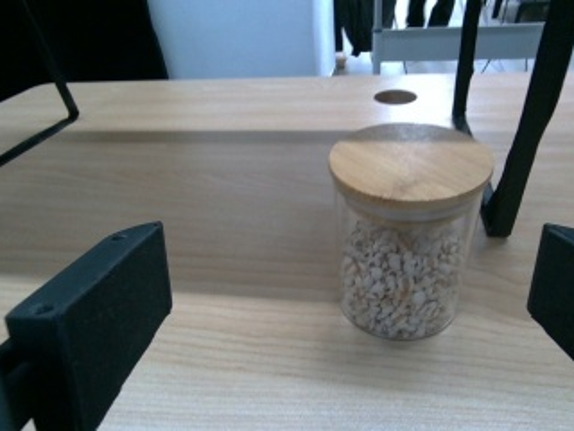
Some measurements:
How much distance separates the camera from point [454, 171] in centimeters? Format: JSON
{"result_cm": 17}
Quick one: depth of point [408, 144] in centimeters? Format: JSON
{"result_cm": 19}
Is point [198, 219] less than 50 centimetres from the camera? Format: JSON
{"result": true}
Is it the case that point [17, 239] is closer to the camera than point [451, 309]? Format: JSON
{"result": false}
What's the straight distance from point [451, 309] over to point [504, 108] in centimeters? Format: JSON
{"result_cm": 34}
